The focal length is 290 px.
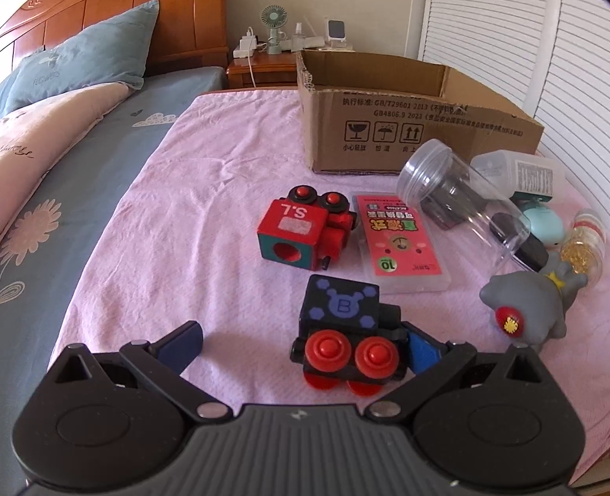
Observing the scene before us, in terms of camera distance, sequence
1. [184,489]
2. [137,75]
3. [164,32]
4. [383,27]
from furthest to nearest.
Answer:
[383,27] → [164,32] → [137,75] → [184,489]

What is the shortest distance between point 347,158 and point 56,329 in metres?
0.340

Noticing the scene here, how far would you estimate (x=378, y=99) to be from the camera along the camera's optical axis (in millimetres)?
201

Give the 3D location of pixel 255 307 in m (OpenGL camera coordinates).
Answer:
(-0.028, -0.034, -0.163)

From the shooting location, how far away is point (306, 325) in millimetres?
125

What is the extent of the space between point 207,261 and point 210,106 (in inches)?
11.66

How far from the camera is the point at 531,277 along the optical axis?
130 mm

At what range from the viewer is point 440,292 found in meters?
0.171

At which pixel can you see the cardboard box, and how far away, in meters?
[384, 119], 0.215 meters

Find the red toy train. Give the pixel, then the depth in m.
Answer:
[305,235], 0.164 m

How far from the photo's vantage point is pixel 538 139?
221 mm

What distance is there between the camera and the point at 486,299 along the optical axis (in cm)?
14.1

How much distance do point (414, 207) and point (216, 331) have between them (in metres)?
0.157

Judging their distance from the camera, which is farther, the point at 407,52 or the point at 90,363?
the point at 407,52

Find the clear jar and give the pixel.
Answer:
(459,204)

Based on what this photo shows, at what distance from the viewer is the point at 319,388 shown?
0.125 metres

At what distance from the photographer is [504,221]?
0.152m

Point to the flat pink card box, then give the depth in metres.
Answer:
(400, 244), 0.185 metres

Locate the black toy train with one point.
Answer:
(347, 332)

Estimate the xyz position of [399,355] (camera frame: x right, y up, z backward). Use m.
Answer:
(0.042, -0.048, -0.120)

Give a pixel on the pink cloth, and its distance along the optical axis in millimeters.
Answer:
(192,211), 220 millimeters

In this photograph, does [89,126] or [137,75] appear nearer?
[89,126]

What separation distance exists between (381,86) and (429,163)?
0.321m
